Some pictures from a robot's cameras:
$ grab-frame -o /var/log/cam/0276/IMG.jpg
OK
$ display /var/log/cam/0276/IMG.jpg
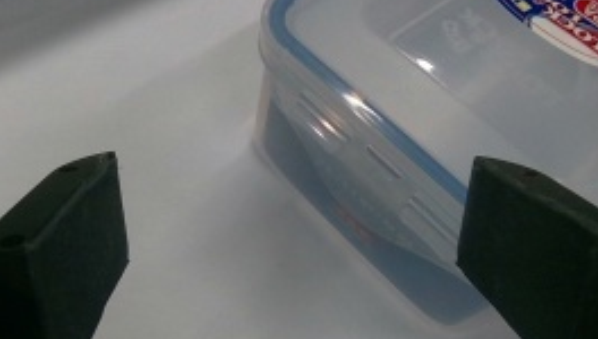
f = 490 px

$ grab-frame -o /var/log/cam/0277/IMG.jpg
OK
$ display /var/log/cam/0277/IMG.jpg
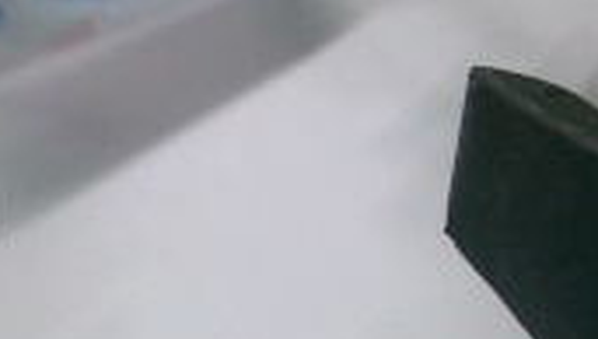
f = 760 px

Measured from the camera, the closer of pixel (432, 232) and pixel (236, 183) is pixel (236, 183).
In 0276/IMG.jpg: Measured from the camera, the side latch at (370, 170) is 14.4 cm away.
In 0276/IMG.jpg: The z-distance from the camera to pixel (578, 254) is 8.0 cm.
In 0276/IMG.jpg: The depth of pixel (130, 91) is 20.6 cm.
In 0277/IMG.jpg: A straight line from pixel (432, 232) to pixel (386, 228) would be 2.0 cm long.
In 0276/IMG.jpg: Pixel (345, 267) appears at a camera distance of 18.4 cm.
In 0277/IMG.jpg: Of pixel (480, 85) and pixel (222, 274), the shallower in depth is pixel (480, 85).
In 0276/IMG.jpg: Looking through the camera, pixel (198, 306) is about 16.3 cm away.
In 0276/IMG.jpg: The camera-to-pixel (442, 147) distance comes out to 13.5 cm.
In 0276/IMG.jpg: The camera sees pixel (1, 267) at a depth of 6.7 cm.
